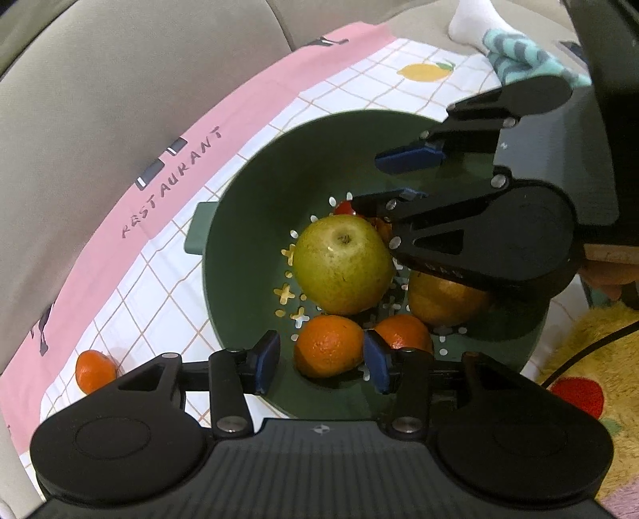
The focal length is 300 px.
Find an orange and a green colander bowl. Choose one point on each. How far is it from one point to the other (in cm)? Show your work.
Orange: pixel (329, 346), depth ≈ 16.4 cm
Green colander bowl: pixel (291, 184), depth ≈ 20.3 cm
Gap across the image ≈ 10.6 cm
Depth gap = 20.3 - 16.4 = 3.9 cm
Total distance = sqrt(gap across the image^2 + depth gap^2) = sqrt(10.6^2 + 3.9^2) = 11.3 cm
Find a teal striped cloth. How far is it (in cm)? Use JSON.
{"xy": [515, 56], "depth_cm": 21.1}
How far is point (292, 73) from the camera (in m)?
0.328
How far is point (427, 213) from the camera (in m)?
0.129
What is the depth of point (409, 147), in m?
0.167
